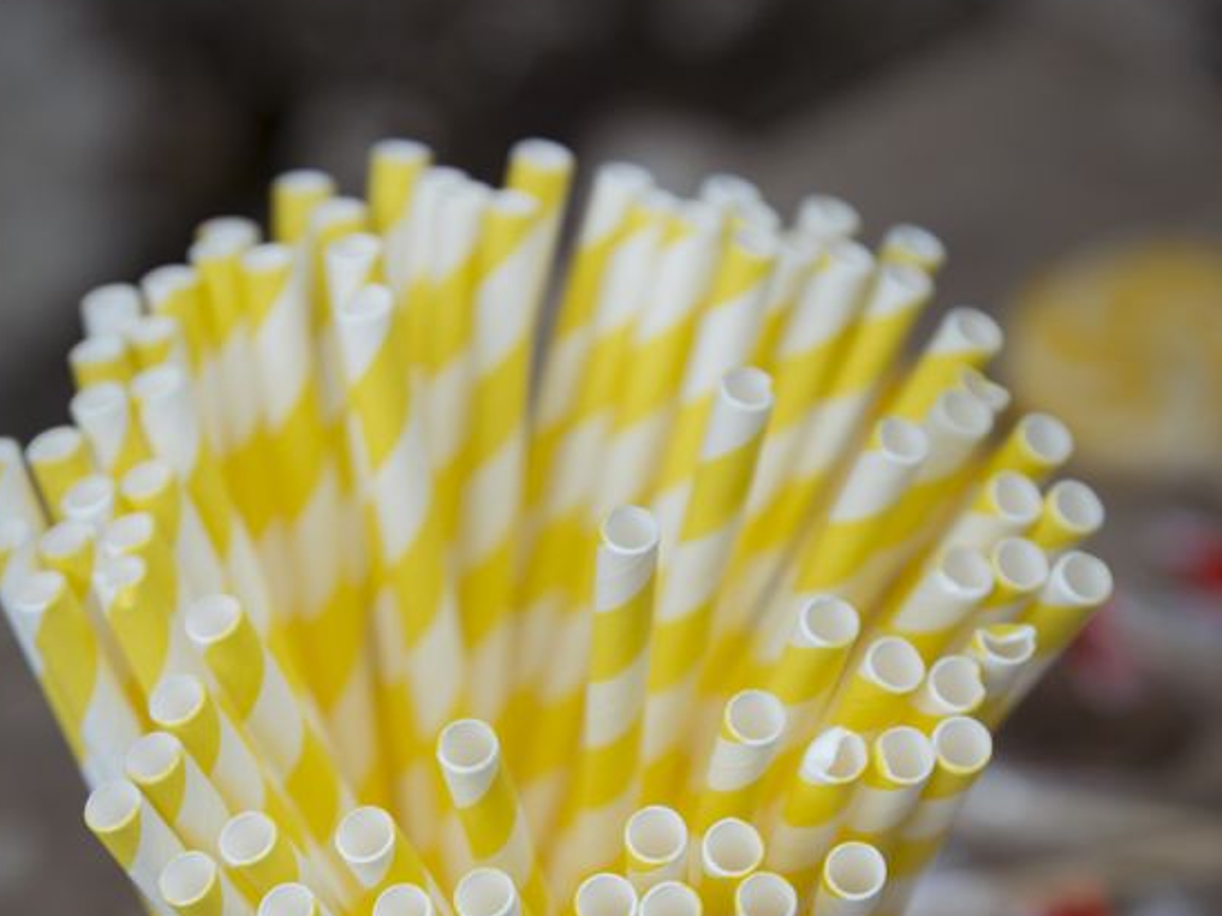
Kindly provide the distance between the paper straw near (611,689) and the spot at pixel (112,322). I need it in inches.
2.9
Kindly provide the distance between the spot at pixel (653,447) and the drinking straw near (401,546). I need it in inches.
1.5
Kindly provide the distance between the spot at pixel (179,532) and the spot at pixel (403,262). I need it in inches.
2.2
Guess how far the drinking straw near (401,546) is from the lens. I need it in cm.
28.3
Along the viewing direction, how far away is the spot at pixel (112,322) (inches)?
11.5
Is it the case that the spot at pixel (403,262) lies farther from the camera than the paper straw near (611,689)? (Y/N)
Y
